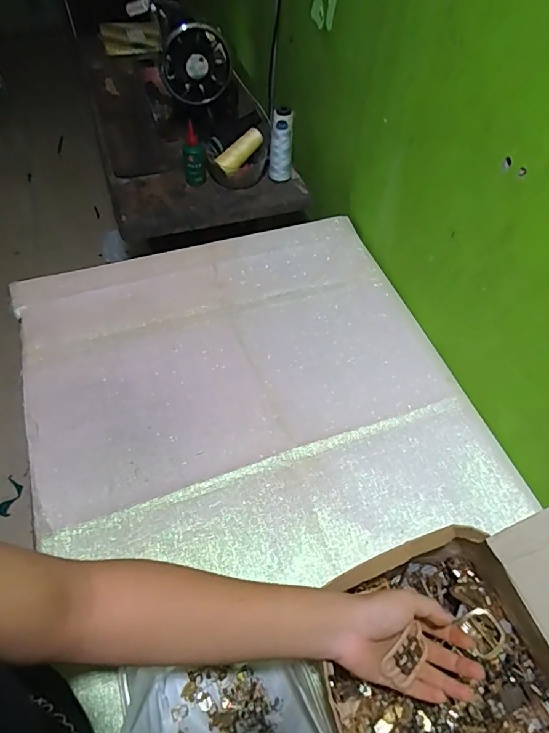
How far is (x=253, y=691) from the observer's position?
0.451m

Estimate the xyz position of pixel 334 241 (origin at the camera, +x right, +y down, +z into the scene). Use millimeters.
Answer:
(112, -234, 841)

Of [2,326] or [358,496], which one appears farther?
[2,326]

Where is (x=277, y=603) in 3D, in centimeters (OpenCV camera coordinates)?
(0.3, 19.3, 36.7)

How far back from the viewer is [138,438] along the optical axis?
617mm

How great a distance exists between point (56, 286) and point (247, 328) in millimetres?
329

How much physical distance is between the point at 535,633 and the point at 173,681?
35.6 centimetres

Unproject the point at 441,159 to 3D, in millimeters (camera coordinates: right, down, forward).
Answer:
(230, -285, 622)

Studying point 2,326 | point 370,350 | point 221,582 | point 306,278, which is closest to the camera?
point 221,582

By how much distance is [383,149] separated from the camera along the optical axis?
2.499 feet

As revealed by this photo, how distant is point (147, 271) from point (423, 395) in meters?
0.503

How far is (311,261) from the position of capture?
2.696ft

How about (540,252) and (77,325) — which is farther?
(77,325)

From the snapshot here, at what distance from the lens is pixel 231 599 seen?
360 millimetres

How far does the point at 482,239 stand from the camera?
56.0cm

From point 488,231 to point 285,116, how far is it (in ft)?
1.755

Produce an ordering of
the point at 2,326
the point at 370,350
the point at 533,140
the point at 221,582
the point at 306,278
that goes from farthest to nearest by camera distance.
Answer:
the point at 2,326 > the point at 306,278 > the point at 370,350 > the point at 533,140 > the point at 221,582

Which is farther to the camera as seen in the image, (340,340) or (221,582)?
(340,340)

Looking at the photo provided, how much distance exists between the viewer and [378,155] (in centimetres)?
78.1

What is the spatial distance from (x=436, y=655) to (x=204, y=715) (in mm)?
231

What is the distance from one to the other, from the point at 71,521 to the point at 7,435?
1.101 meters

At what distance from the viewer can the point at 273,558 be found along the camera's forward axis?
0.532 metres

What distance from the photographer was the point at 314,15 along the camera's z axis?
83.6 cm
